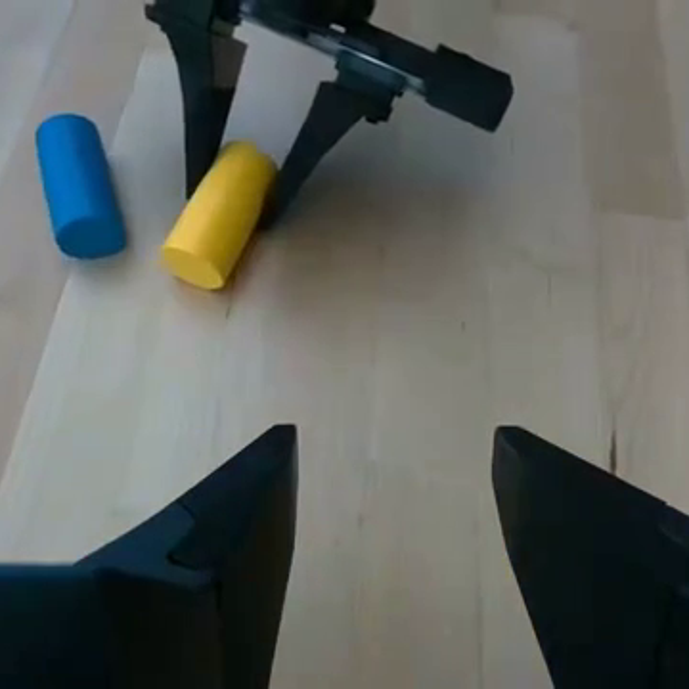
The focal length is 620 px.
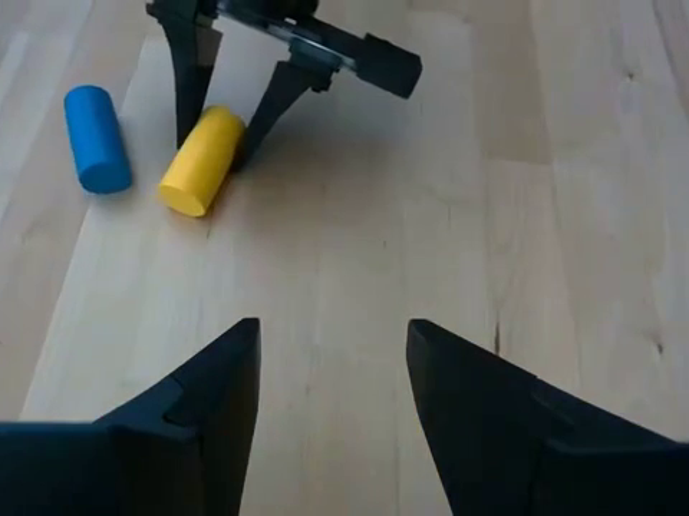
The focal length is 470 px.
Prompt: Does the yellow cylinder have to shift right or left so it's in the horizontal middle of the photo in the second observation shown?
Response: Right.

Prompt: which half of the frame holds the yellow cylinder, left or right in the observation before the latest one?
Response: Left.

